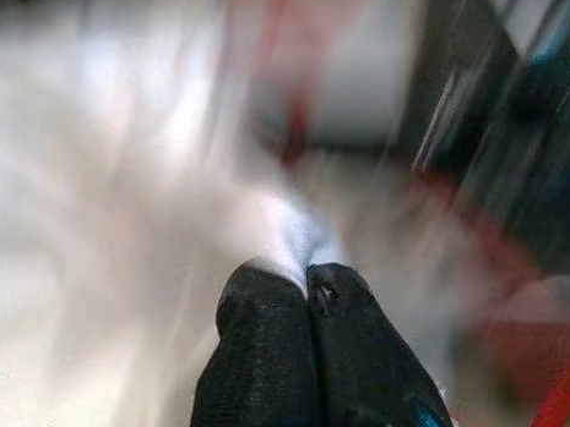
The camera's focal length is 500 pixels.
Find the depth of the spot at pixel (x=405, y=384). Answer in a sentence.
In camera coordinates, the spot at pixel (x=405, y=384) has a depth of 6.3 centimetres.
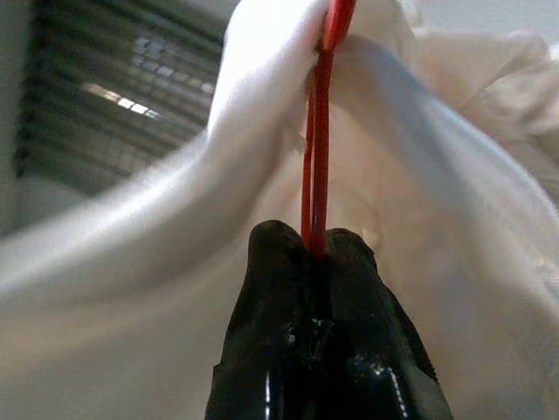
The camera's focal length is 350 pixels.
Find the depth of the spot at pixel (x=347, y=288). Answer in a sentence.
In camera coordinates, the spot at pixel (x=347, y=288) has a depth of 6.7 centimetres.
